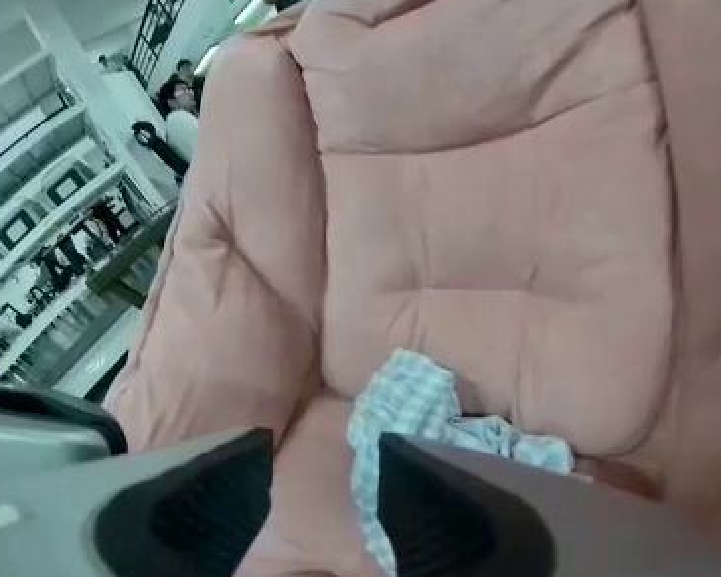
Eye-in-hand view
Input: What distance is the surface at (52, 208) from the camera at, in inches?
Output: roughly 48.2 inches
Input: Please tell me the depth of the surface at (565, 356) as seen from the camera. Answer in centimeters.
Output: roughly 22.6 centimeters
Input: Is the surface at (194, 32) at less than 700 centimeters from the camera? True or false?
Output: true
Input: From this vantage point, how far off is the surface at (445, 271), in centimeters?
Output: roughly 29.9 centimeters
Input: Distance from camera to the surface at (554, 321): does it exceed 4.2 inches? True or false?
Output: true
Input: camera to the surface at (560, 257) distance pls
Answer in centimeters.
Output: roughly 22.8 centimeters
